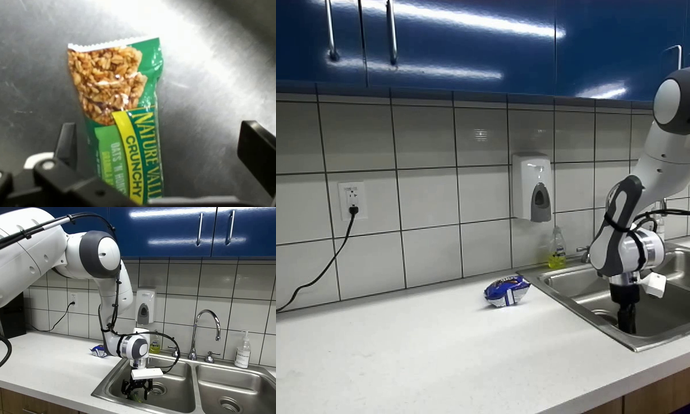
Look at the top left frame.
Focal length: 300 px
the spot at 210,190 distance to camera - 0.210m.
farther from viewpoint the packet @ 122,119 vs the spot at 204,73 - The spot at 204,73.
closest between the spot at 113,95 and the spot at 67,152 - The spot at 67,152.
